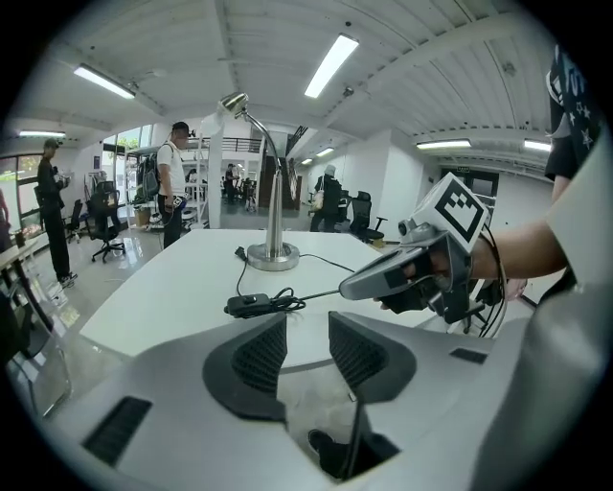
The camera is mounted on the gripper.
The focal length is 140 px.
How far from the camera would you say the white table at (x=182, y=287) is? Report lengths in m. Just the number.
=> 0.235
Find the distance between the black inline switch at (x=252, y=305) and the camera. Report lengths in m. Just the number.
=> 0.191
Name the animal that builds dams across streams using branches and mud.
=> The beaver builds dams across streams using branches and mud.
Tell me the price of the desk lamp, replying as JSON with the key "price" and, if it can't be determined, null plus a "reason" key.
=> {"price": null, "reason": "The photo doesn't show what the lamp costs."}
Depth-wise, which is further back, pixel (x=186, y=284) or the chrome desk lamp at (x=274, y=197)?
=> chrome desk lamp at (x=274, y=197)
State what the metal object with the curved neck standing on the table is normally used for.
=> It is a desk lamp, normally used to light up a work surface.
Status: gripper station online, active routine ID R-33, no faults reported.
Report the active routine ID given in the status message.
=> The active routine ID is R-33.
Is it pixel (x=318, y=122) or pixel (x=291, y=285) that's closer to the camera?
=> pixel (x=291, y=285)
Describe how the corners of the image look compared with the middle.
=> The corners are black, while the middle shows the room in a round, fisheye-style view.
